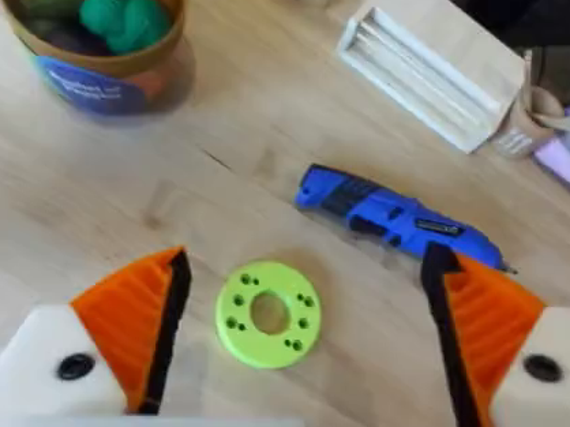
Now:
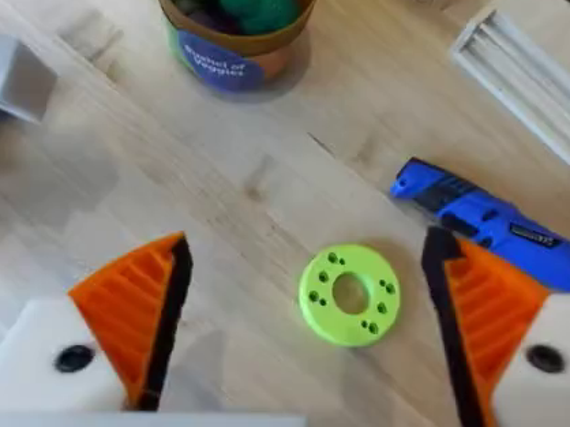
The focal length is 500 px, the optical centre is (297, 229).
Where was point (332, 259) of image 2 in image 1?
[245, 281]
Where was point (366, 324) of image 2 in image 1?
[289, 342]
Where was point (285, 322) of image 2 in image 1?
[204, 354]
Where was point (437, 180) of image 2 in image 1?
[340, 184]
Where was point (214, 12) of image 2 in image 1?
[76, 33]
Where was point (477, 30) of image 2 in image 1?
[360, 28]
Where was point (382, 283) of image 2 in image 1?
[300, 297]
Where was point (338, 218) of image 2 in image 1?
[247, 236]
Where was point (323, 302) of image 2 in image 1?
[242, 326]
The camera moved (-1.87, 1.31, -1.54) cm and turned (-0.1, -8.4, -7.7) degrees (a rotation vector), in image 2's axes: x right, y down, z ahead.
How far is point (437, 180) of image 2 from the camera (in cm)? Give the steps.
Same point in image 1: (340, 184)
Lens distortion: small
With the camera's turn undone = (340, 184) rotated by (0.1, 8.4, 7.7) degrees = (421, 193)
Parallax in x = 421 − 437 = -16 px
Pixels from centre = 421 − 297 = 124 px
Depth = (focal length × move right − pixels from centre × move ahead) ÷ parallax = (500 × (-1.87) − 124 × (-1.54)) ÷ (-16) = (-935 − (-190.96)) ÷ (-16) = -744.04 ÷ (-16) = 46.5 cm
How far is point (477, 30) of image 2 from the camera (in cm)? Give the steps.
Same point in image 1: (360, 28)
Lens distortion: small
With the camera's turn undone = (360, 28) rotated by (0.1, 8.4, 7.7) degrees = (464, 36)
Parallax in x = 464 − 477 = -13 px
Pixels from centre = 464 − 297 = 167 px
Depth = (focal length × move right − pixels from centre × move ahead) ÷ parallax = (500 × (-1.87) − 167 × (-1.54)) ÷ (-13) = (-935 − (-257.18)) ÷ (-13) = -677.82 ÷ (-13) = 52.1 cm
